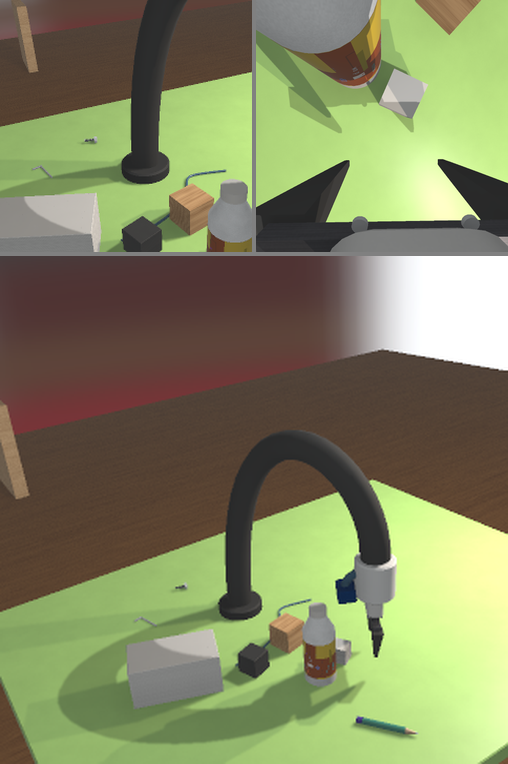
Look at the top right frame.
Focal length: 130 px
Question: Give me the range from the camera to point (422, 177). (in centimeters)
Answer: 15 cm.

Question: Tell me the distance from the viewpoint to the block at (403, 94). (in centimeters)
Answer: 11 cm.

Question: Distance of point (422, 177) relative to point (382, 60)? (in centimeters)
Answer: 14 cm.

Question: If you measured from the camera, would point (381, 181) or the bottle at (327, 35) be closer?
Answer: The bottle at (327, 35).

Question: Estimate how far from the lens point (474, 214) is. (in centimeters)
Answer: 15 cm.

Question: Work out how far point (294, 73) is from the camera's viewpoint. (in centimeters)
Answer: 13 cm.

